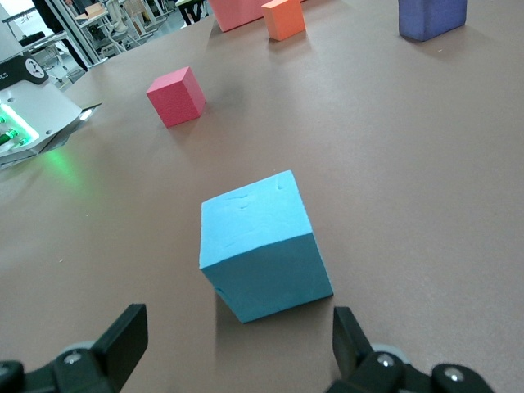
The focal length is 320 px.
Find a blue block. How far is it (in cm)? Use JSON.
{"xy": [260, 259], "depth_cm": 16.8}
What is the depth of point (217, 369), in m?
0.185
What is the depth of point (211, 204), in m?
0.205
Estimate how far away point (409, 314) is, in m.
0.172
